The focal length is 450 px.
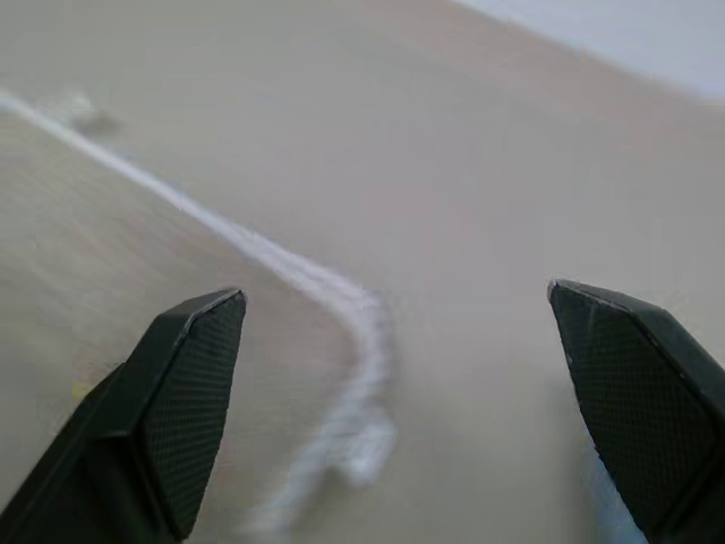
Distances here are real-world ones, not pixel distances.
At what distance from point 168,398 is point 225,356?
2.7cm

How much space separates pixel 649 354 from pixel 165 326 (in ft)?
0.253

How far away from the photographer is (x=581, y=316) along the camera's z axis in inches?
3.48

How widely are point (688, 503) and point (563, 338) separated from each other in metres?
0.040

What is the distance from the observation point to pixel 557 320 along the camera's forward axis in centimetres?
10.0

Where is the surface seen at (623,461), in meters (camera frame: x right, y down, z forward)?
(0.045, 0.032, 0.074)

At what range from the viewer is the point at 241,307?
0.103 meters

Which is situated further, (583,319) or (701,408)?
(583,319)

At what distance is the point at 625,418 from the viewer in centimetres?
7.3

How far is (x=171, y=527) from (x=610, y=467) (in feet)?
0.242

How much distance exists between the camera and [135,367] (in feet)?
0.214

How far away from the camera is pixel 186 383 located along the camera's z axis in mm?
70

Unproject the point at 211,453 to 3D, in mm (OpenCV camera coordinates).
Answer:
(-26, 33, 80)

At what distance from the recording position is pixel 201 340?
7.7 centimetres

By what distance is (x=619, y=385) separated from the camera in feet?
0.247

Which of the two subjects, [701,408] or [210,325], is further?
[210,325]

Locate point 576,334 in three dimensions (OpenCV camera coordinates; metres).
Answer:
(0.045, 0.013, 0.091)

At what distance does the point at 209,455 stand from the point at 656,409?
73mm

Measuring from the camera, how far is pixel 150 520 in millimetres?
64

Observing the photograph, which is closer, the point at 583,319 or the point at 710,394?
the point at 710,394
